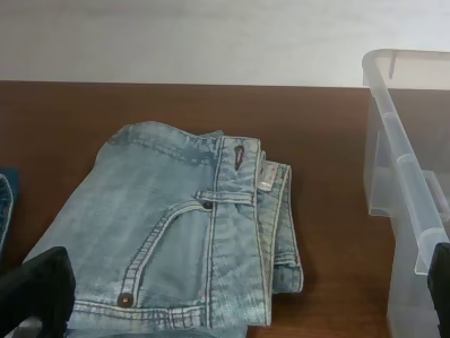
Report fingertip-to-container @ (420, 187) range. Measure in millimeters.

117 millimeters, roughly.

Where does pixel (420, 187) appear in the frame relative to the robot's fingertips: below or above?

In the frame, pixel (420, 187) is above the robot's fingertips.

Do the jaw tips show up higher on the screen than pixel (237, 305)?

Yes.

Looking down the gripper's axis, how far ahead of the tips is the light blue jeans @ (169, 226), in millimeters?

Close to 164 millimeters.

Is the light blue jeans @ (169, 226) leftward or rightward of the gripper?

It's left for the light blue jeans @ (169, 226).

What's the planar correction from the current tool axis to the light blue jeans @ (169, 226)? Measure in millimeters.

Shift 69 millimeters left and 125 millimeters down.

